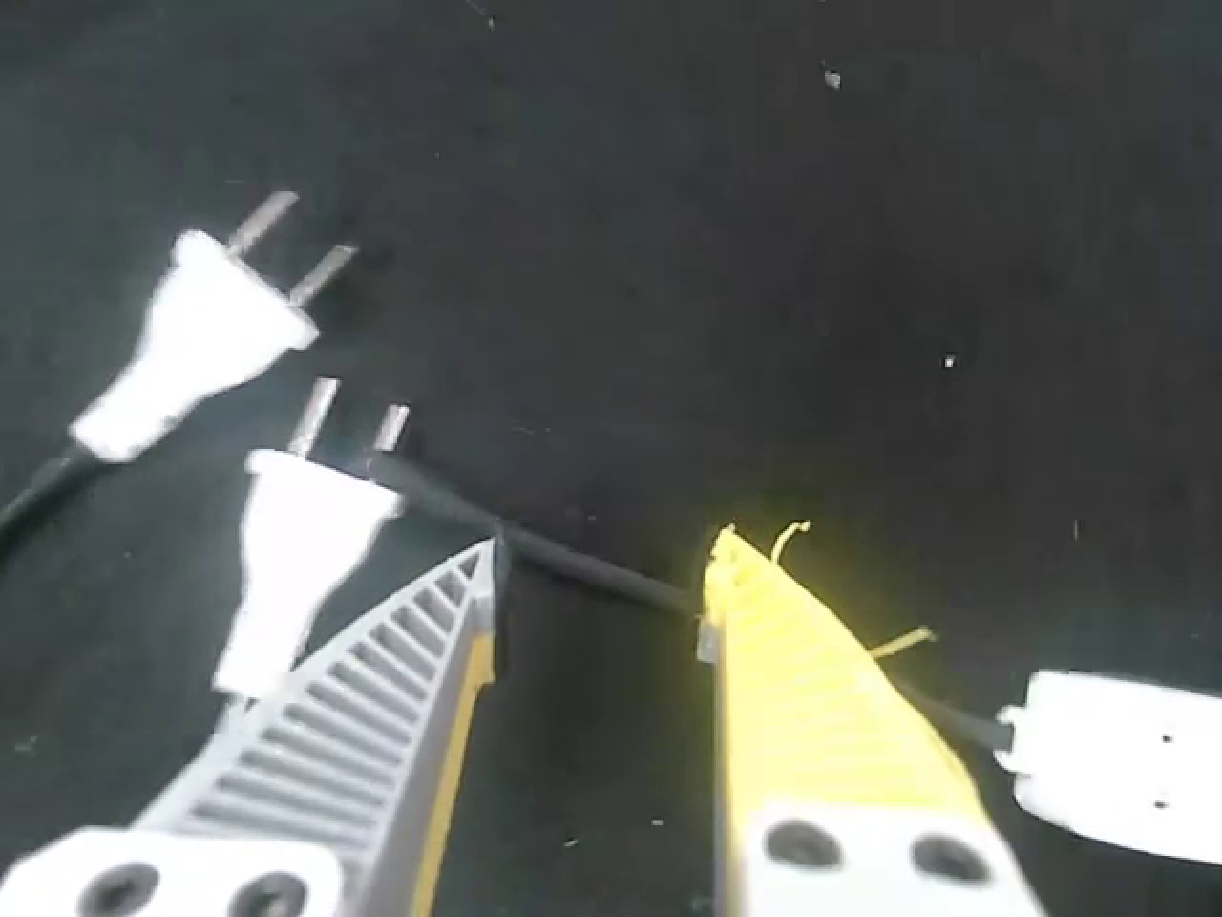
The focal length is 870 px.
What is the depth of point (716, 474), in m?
0.172
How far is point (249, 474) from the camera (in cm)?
15.6
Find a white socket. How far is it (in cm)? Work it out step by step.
Position in the image: (1117, 755)
Edges: (1097, 840), (1127, 678)
Size in the image = √((1127 − 1097)² + (840 − 678)²) = 165 px
Actual size ≈ 3.0 cm
Distance from the camera = focal length × actual size ÷ size in the image = 870 × 3.0 ÷ 165 = 15.8 cm
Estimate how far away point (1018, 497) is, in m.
0.183
